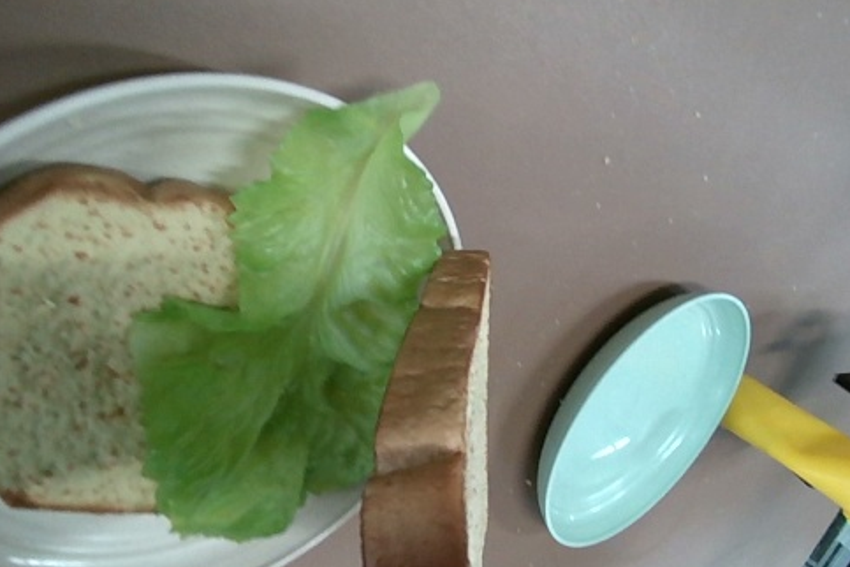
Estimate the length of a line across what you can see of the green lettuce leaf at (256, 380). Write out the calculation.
True size ≈ 15.5 cm
Opposite edges: (208, 534), (343, 107)
Size in the image = √((343 − 208)² + (534 − 107)²) = 448 px
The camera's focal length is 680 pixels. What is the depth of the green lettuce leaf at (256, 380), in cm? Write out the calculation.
Distance = focal length × true size / size in the image = 680 × 15.5 / 448 = 23.5 cm
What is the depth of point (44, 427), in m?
0.201
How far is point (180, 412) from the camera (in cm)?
21.4
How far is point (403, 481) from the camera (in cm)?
12.8
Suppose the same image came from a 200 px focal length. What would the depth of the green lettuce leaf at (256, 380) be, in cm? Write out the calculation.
Distance = focal length × true size / size in the image = 200 × 15.5 / 448 = 6.9 cm
